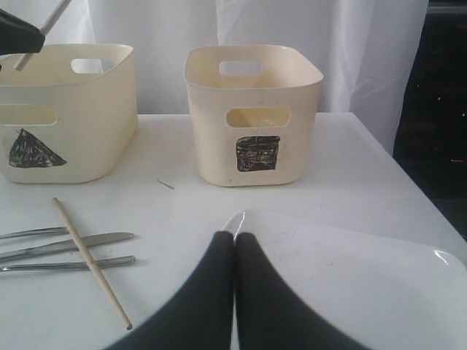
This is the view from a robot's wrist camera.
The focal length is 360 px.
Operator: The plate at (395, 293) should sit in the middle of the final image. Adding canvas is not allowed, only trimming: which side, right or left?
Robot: Left.
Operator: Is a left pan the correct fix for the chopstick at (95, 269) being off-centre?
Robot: Yes.
